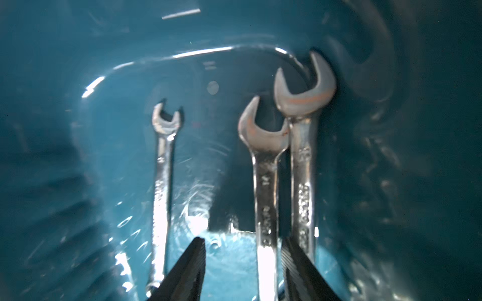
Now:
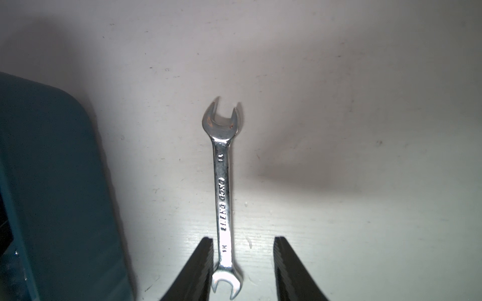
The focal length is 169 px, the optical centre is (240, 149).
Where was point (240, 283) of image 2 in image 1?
out of view
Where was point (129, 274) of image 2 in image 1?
out of view
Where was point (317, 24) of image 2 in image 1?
out of view
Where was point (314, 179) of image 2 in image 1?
out of view
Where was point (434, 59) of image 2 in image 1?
out of view
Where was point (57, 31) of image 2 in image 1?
out of view
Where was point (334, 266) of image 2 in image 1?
out of view
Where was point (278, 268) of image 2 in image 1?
on the gripper
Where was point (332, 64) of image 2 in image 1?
out of view
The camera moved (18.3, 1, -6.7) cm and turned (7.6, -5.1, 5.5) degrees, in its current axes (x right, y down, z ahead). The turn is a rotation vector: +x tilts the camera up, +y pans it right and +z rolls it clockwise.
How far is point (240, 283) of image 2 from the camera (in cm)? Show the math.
Same point in image 1: out of view, so can't triangulate
Depth by eye ≈ 13.9 cm
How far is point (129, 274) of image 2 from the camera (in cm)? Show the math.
Same point in image 1: out of view, so can't triangulate
Depth by eye ≈ 15.7 cm
